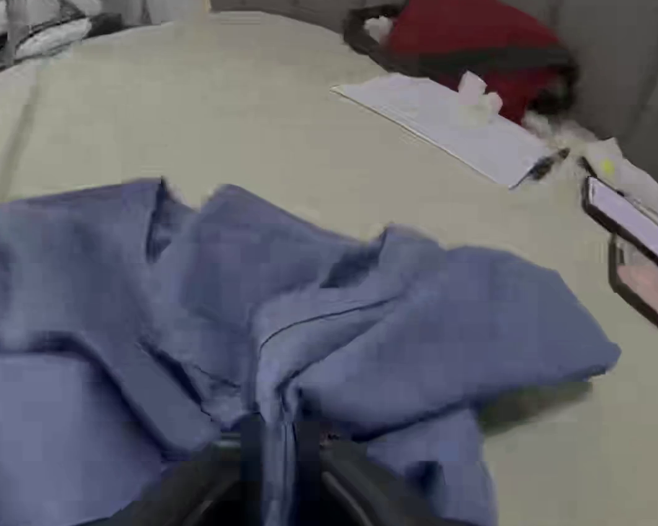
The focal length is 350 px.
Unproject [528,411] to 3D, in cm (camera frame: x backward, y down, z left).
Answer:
(-14.0, 6.8, -9.5)

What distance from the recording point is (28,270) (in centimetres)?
13.8

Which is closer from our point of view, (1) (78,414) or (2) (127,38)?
(1) (78,414)

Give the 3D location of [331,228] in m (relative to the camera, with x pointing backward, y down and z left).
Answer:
(-0.196, -0.019, -0.002)

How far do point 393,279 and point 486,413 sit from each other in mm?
78

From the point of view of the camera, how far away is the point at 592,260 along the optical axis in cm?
22.5

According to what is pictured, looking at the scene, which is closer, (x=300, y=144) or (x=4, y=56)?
(x=300, y=144)

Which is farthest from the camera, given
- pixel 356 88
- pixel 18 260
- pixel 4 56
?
pixel 4 56

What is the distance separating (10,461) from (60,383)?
0.154 feet

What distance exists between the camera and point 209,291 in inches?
6.79

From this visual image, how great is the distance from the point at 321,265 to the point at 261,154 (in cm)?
10.7

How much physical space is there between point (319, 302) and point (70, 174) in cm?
19.7

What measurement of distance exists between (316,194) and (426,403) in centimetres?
13.6

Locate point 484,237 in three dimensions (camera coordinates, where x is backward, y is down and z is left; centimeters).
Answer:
(-21.5, -1.6, -10.1)

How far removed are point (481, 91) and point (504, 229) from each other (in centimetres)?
21.8

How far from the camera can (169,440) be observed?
125 mm

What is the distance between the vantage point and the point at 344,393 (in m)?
0.130

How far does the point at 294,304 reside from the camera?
164mm

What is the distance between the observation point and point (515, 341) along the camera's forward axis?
0.514ft

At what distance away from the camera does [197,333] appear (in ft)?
0.528

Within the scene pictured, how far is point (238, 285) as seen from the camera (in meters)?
0.175

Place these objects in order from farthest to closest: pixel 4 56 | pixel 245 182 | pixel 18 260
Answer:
pixel 4 56 → pixel 245 182 → pixel 18 260

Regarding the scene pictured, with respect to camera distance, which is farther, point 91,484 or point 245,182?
point 245,182
